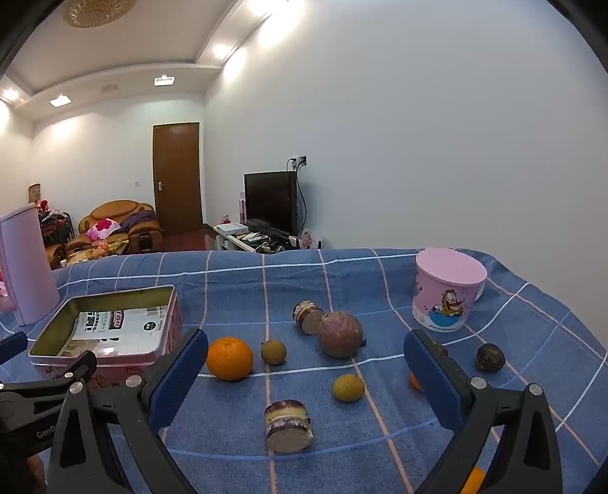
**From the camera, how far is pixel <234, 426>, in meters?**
0.146 m

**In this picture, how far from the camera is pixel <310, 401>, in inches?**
6.9 in

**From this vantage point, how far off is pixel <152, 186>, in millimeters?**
3458 mm

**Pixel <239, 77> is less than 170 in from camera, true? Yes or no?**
Yes

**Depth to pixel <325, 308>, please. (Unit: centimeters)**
32.6 cm

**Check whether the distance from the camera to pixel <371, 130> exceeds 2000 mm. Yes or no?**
No

